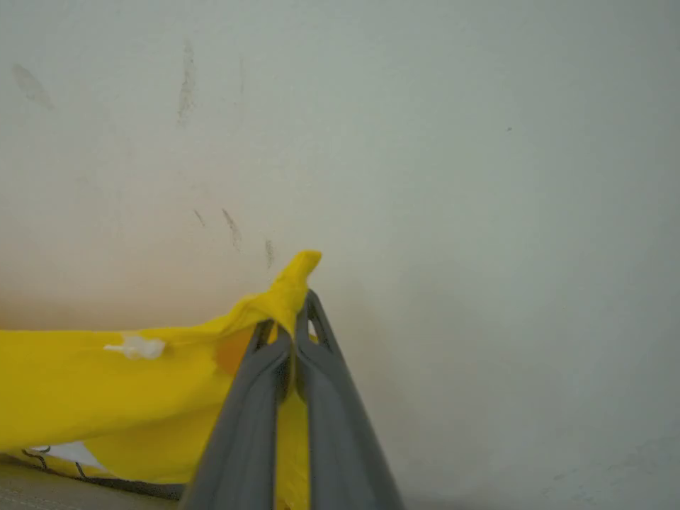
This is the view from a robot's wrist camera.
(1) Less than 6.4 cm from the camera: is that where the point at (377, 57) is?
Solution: nope
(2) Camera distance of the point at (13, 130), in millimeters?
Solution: 120 mm
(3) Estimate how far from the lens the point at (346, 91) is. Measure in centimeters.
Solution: 11.3 cm
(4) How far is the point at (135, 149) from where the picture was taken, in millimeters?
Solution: 125 mm
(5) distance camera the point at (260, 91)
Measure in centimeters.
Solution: 11.3 cm
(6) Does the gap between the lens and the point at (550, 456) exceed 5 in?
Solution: yep
